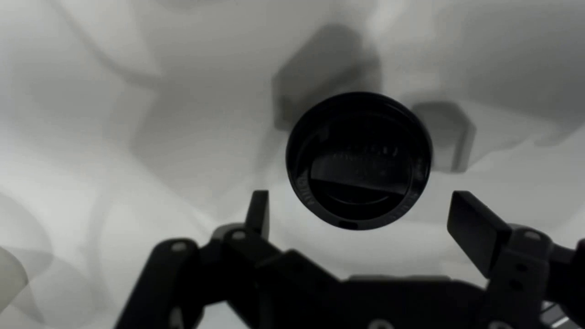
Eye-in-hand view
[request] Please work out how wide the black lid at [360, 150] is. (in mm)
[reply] Around 75 mm.
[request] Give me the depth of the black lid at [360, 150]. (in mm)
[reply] Around 166 mm.
